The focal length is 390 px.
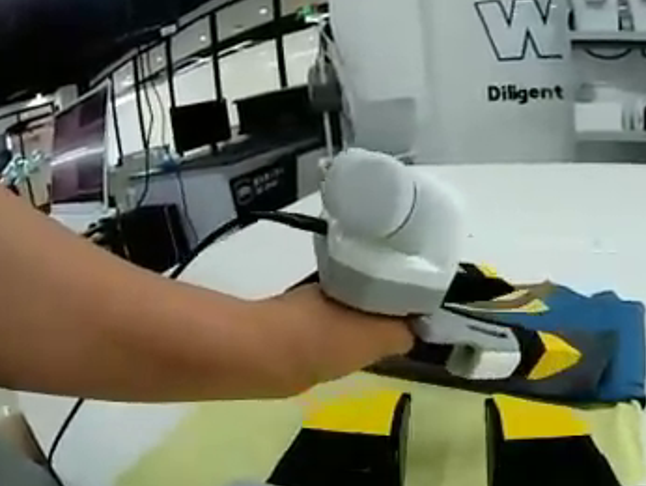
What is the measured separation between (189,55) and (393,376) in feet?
16.98

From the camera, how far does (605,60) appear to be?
184.3 centimetres

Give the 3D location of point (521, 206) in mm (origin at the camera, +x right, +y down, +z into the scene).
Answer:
(372, -67, 674)

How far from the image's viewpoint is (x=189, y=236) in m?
2.59

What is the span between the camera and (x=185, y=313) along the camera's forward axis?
0.548 feet

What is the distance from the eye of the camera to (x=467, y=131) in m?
2.57

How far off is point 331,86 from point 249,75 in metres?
1.85

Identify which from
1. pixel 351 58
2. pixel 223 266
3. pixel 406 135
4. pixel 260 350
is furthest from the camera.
pixel 351 58

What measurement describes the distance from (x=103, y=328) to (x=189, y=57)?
5.23 m

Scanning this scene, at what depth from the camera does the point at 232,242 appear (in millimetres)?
802

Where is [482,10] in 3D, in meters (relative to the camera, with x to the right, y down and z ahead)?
(1.003, -1.599, 2.188)

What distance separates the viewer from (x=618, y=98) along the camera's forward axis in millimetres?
1584

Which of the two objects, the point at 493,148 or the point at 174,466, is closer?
the point at 174,466

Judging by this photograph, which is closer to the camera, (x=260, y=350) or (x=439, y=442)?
(x=260, y=350)

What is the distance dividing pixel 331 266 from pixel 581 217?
1.860ft

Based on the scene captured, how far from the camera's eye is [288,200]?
2.66 meters

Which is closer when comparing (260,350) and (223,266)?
(260,350)

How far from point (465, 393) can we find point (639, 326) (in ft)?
0.57

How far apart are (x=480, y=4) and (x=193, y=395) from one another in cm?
283.9

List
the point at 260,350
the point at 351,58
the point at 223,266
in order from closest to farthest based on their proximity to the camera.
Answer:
1. the point at 260,350
2. the point at 223,266
3. the point at 351,58

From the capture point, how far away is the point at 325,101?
264.7cm

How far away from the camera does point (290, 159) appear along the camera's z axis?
262.9 centimetres

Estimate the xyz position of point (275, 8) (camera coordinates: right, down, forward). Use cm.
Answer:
(-63.2, -236.7, 356.4)
